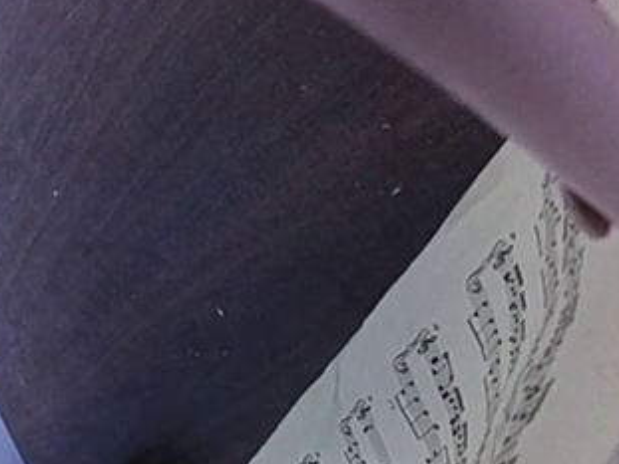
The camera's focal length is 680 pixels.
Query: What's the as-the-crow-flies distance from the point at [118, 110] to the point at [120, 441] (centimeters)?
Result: I get 22 centimeters.
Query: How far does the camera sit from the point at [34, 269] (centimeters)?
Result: 44 centimeters from the camera.
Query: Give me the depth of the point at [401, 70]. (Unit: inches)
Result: I'd estimate 9 inches.
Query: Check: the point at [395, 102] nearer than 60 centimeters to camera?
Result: yes
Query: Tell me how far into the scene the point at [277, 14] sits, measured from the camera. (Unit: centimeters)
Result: I'd estimate 26 centimeters.
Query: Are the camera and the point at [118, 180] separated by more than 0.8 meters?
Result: no
